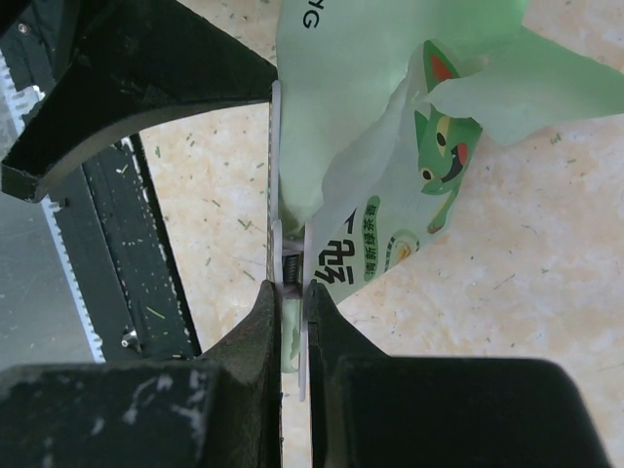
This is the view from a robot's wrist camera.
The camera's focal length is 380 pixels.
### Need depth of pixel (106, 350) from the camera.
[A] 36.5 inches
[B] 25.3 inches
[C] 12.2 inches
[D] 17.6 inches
[D]

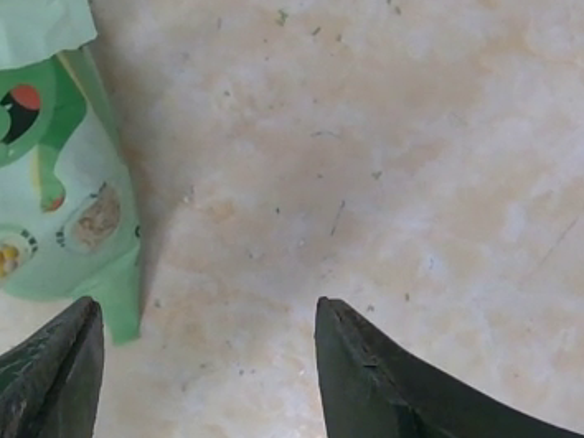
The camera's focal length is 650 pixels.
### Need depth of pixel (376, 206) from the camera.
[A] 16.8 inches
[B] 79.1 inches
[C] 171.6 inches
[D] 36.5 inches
[A]

